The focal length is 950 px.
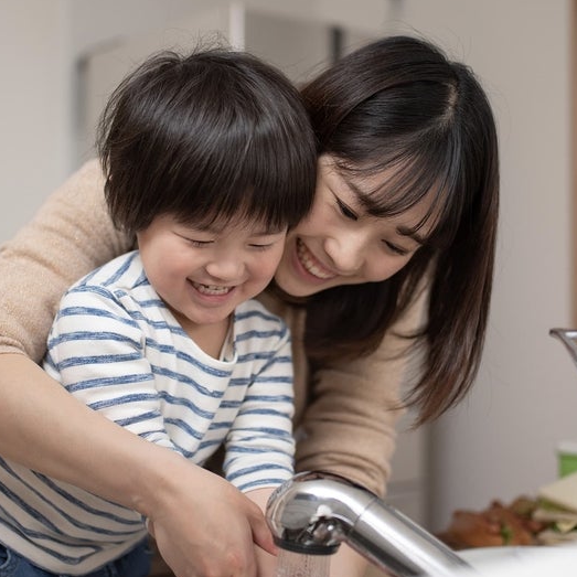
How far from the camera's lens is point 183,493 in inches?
26.9

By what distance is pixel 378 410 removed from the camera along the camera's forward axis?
111 centimetres

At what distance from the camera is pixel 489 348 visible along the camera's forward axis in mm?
3197

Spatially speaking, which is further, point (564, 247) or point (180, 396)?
point (564, 247)

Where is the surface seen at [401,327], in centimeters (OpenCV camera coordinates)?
(13, 5, 113)

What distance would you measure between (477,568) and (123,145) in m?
0.51

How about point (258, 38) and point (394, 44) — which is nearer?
point (394, 44)

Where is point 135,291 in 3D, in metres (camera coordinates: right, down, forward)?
(-0.14, 0.00, 0.86)

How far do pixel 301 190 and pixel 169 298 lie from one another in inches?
6.1

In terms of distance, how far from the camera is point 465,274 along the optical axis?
3.36ft

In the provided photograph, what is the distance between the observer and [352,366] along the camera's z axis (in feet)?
3.71

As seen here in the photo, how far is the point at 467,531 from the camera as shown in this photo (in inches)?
47.8

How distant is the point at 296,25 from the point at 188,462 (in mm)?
2295

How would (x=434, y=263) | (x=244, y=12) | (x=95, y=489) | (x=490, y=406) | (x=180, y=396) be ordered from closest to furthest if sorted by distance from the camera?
(x=95, y=489) < (x=180, y=396) < (x=434, y=263) < (x=244, y=12) < (x=490, y=406)

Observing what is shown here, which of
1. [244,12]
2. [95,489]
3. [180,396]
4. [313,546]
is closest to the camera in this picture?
[313,546]

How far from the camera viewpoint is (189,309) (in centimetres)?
85

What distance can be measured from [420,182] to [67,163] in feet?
8.22

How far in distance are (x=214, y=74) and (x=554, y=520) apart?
0.77 meters

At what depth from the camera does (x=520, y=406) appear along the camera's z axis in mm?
3152

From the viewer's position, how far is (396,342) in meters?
1.13

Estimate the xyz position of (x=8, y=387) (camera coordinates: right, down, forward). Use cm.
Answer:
(-23, 8, 77)

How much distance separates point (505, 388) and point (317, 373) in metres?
2.15

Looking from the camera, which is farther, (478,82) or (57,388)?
(478,82)
